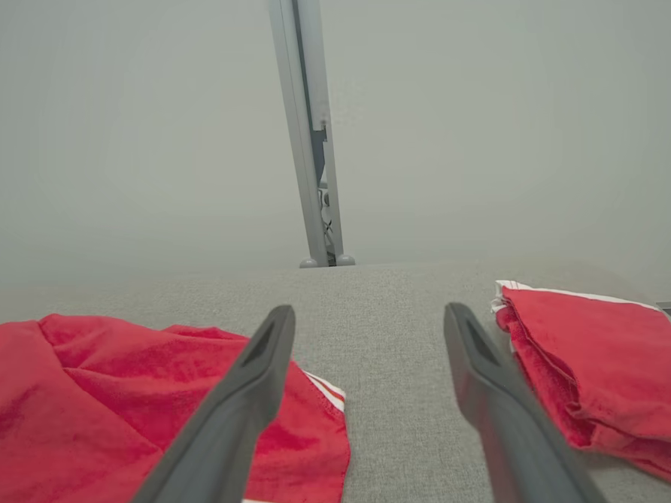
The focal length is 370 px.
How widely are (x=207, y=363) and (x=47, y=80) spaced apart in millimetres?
673

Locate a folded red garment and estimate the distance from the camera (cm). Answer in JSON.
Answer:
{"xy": [628, 381], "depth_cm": 20.9}

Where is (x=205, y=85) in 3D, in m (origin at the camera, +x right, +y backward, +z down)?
(-0.216, -0.657, -0.275)

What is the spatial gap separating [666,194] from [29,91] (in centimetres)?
117.5

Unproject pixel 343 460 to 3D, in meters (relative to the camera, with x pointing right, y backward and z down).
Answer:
(0.004, -0.207, 0.122)

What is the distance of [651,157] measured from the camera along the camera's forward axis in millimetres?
657

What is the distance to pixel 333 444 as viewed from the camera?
0.694ft

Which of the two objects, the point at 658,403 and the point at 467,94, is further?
the point at 467,94

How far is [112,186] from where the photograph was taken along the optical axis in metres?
0.736

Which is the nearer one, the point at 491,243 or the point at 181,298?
the point at 181,298

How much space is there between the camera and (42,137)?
2.300 feet

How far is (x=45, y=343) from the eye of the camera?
0.266 metres

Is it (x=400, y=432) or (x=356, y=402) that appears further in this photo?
(x=356, y=402)

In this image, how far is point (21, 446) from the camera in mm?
223

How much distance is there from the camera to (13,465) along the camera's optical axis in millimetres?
219

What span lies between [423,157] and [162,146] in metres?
0.467

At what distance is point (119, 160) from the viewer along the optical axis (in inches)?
28.18

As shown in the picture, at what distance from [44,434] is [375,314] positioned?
0.852ft
